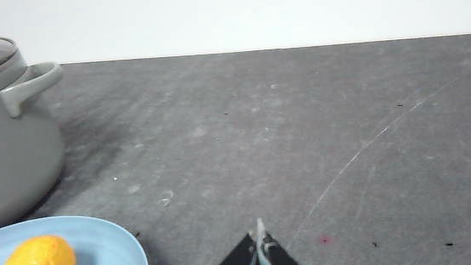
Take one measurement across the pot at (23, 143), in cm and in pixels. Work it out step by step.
True size ≈ 14.6 cm
Edge pixels: (22, 56), (22, 215)
Size in pixels = 215 − 56 = 159 px
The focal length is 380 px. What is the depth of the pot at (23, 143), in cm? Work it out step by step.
Distance = focal length × true size ÷ size in pixels = 380 × 14.6 ÷ 159 = 34.9 cm
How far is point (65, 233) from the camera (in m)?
0.317
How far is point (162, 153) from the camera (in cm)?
44.9
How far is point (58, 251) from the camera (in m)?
0.271
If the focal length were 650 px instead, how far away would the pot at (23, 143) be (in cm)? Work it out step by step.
Distance = focal length × true size ÷ size in pixels = 650 × 14.6 ÷ 159 = 59.7 cm
